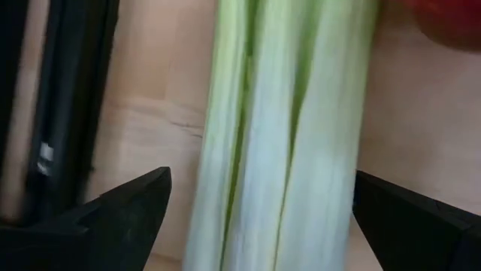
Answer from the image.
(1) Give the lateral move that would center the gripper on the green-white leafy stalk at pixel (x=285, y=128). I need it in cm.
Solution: right by 0.5
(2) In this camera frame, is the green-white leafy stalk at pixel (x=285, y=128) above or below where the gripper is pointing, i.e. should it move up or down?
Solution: up
